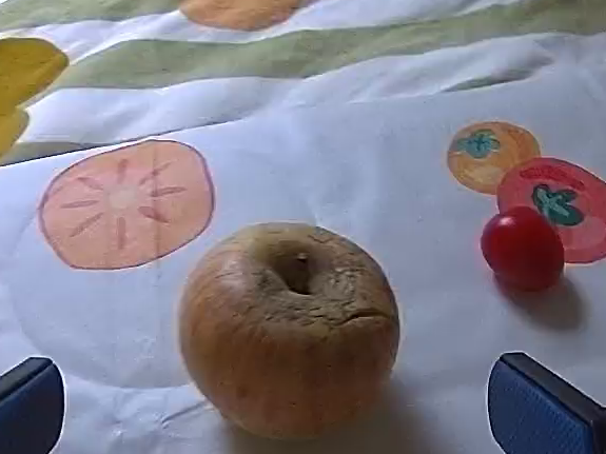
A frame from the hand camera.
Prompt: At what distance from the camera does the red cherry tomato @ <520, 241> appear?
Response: about 29.3 centimetres

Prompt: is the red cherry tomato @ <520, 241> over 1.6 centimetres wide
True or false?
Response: true

